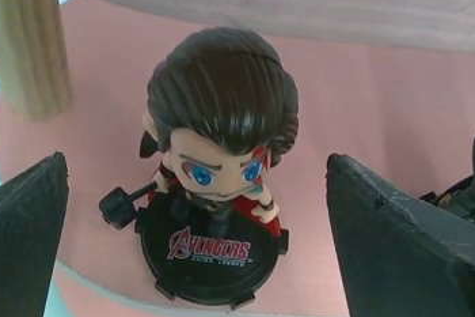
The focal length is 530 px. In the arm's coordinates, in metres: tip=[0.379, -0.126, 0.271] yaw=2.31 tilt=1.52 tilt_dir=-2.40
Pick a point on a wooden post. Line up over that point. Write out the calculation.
Wooden post: at (16, 12)
Going straight down, the gripper lands at: (194, 169)
Gap right in the image ≈ -0.061 m
Gap up in the image ≈ 0.055 m
Image right, in the arm's axes = (cos(yaw), sin(yaw)) = (cos(2.31), sin(2.31)) = (-0.674, 0.739)
Image up, in the arm's axes = (-sin(yaw), cos(yaw)) = (-0.739, -0.674)
Move = gap right × image right + gap up × image up = -0.061 × (-0.674, 0.739) + 0.055 × (-0.739, -0.674) = (0.000, -0.082) m
New position = tip + move = (0.379, -0.126) + (0.000, -0.082) = (0.379, -0.208) m
Length of the move = √(0.000² + (-0.082)²) = 0.082 m
Lined up to begin with (within 0.02 m)? 0.082 ≥ 0.02, so no
